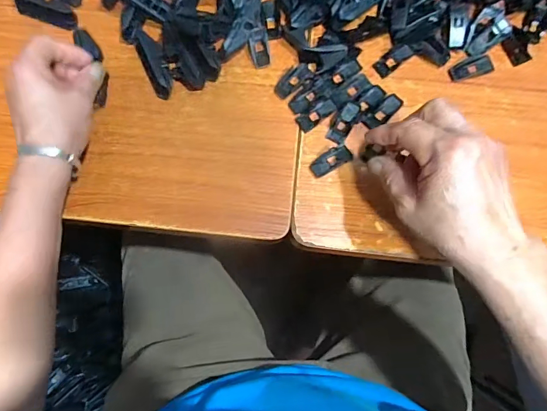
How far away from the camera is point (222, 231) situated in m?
0.38

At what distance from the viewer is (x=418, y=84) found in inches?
17.02

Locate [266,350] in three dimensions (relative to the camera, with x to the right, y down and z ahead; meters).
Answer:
(-0.012, 0.201, 0.525)

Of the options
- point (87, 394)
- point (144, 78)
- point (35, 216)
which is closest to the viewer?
point (35, 216)

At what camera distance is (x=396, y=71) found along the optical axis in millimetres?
434

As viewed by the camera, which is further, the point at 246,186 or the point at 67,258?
the point at 67,258

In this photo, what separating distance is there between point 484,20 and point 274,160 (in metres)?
0.26

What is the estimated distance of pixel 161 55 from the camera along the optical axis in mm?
413

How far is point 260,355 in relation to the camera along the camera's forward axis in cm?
51.2

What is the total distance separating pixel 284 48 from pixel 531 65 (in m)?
0.25

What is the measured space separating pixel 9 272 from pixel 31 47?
194 mm

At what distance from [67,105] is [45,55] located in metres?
0.06

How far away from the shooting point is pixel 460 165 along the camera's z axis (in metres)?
0.29

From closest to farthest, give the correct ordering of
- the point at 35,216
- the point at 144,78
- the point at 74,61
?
the point at 35,216 < the point at 74,61 < the point at 144,78

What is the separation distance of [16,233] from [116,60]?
225mm

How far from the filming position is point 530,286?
28.0cm

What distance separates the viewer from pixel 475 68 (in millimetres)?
439

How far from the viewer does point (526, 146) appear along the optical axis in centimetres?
42.7

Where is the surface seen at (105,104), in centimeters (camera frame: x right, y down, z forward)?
(-17.7, -10.4, 40.3)

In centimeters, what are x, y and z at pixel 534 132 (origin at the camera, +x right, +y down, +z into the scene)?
(25.0, -6.7, 43.1)

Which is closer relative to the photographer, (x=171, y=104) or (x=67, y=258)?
(x=171, y=104)

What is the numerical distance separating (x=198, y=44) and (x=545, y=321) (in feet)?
1.21

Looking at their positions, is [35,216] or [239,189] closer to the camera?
[35,216]
